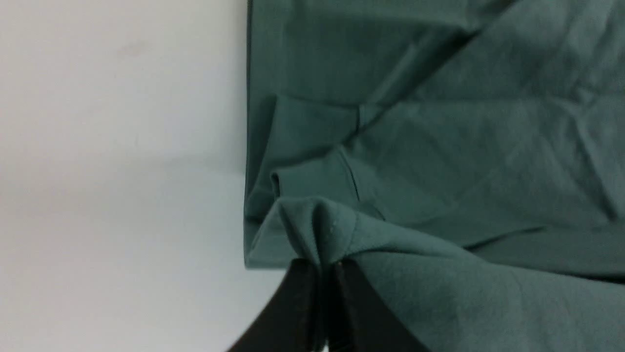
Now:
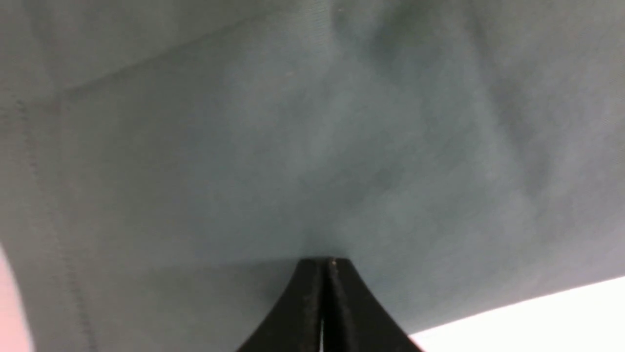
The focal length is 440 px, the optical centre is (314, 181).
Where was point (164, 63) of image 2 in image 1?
out of view
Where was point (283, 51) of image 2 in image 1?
out of view
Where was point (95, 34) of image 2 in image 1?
out of view
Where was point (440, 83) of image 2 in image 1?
out of view
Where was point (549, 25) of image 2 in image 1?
out of view
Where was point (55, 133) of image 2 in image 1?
out of view
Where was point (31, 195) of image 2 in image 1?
out of view
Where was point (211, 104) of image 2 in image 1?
out of view
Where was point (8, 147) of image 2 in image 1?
out of view
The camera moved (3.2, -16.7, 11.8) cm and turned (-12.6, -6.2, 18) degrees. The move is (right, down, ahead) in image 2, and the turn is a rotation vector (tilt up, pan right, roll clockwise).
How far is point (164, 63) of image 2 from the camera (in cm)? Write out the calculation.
Match in image 1: out of view, so can't triangulate
Depth ≈ 11.6 cm
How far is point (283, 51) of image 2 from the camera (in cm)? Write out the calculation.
Match in image 1: out of view, so can't triangulate
Depth ≈ 11.3 cm
